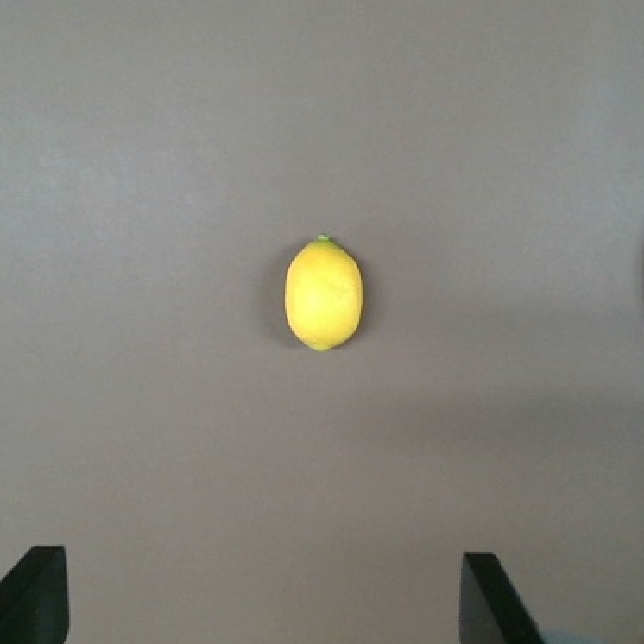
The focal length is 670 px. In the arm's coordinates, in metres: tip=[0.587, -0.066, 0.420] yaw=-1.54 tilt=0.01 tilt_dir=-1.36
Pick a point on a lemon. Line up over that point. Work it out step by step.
Lemon: pixel (323, 299)
Spot straight below the gripper: (292, 361)
Offset right in the image ~ 0.026 m
Offset up in the image ~ 0.056 m
Image right, in the arm's axes = (cos(yaw), sin(yaw)) = (cos(-1.54), sin(-1.54)) = (0.031, -1.000)
Image up, in the arm's axes = (-sin(yaw), cos(yaw)) = (1.000, 0.031)
Move = offset right * image right + offset up * image up = 0.026 * (0.031, -1.000) + 0.056 * (1.000, 0.031) = (0.057, -0.024) m
Target = tip + move = (0.587, -0.066) + (0.057, -0.024) = (0.644, -0.090) m
Length of the move = sqrt(0.057**2 + (-0.024)**2) = 0.062 m
Lined up before the move (within 0.02 m)? 0.062 >= 0.02, so no
